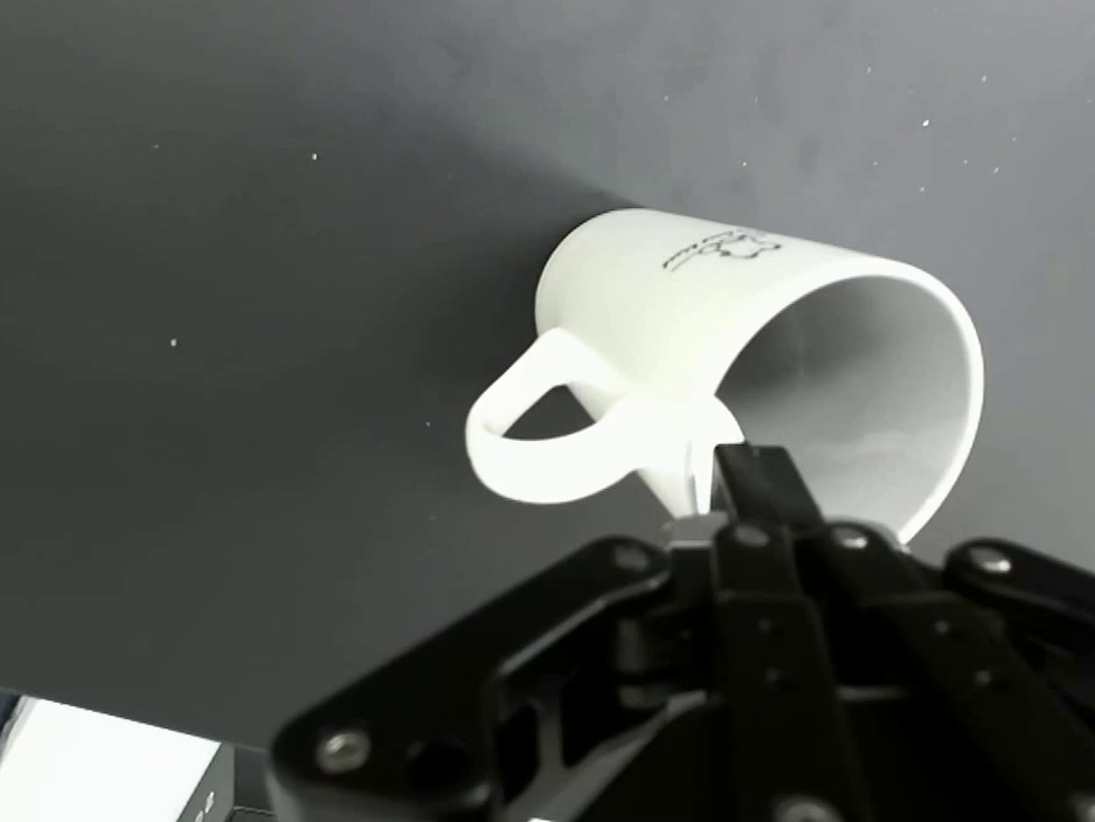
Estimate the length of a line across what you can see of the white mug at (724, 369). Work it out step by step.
True size: about 12.5 cm
Edges: (527, 349), (982, 396)
Apparent size = sqrt((982 - 527)^2 + (396 - 349)^2) = 457 px
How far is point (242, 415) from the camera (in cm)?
27.3
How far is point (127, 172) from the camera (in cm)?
23.7
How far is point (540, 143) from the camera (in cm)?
27.9
